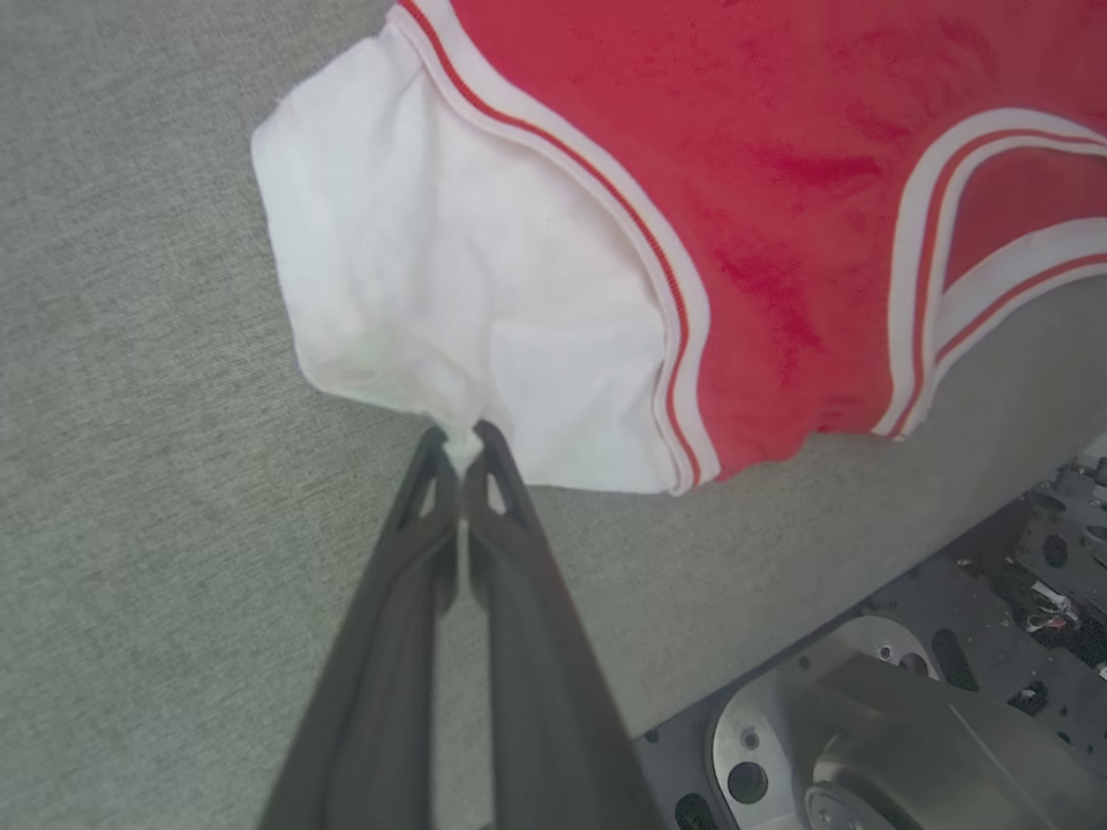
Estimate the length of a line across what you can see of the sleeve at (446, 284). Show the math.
Physical span ≈ 14.5 cm
Edge pixels: (270, 115), (662, 491)
Span in the image = √((662 − 270)² + (491 − 115)²) = 543 px
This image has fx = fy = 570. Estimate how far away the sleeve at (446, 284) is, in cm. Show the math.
Depth = focal length × physical span ÷ span in the image = 570 × 14.5 ÷ 543 = 15.2 cm
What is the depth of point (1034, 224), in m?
0.190
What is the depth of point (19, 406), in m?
0.142
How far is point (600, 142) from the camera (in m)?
0.154
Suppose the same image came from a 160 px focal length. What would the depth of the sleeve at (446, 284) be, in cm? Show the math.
Depth = focal length × physical span ÷ span in the image = 160 × 14.5 ÷ 543 = 4.3 cm
